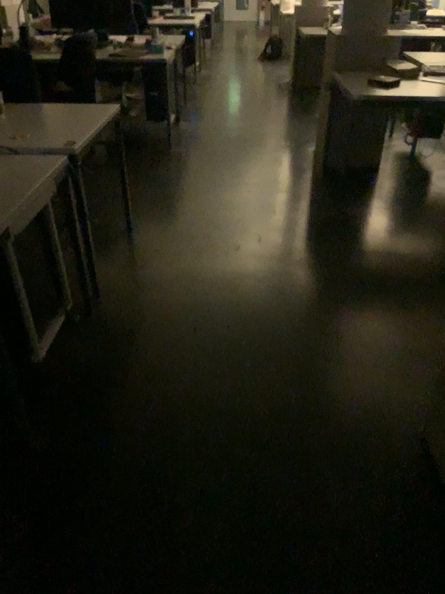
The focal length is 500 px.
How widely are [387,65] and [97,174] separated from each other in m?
2.26

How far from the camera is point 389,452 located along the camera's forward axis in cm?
166

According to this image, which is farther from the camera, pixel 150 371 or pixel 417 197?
pixel 417 197

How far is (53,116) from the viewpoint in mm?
2492

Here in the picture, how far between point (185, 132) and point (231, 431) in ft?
12.0

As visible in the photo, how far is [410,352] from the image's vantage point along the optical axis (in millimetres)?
2092

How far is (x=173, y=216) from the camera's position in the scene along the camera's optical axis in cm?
321

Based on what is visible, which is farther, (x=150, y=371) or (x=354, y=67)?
(x=354, y=67)

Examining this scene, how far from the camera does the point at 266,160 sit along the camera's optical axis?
413 centimetres

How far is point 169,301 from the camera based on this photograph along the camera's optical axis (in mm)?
2404

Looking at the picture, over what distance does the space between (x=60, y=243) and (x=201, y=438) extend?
0.91 meters

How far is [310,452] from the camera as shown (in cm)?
166

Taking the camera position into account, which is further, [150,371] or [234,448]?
[150,371]

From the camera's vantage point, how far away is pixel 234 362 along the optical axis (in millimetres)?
2051

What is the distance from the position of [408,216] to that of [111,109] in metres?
1.95

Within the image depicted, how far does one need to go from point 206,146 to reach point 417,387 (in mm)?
3126

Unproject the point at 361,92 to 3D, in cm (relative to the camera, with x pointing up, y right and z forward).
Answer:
(120, 85, 304)

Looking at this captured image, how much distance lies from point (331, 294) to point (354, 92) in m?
1.41

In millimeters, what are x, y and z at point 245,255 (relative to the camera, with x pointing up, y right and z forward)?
(197, 135, 2795)

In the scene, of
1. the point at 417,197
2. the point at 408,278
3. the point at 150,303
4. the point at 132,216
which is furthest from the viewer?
the point at 417,197

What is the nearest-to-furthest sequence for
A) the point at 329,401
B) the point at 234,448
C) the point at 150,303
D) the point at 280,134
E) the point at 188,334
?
the point at 234,448 < the point at 329,401 < the point at 188,334 < the point at 150,303 < the point at 280,134

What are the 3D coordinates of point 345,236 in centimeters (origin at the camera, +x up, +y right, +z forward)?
(32, 74, 298)

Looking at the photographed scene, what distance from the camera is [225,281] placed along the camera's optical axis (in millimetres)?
2570
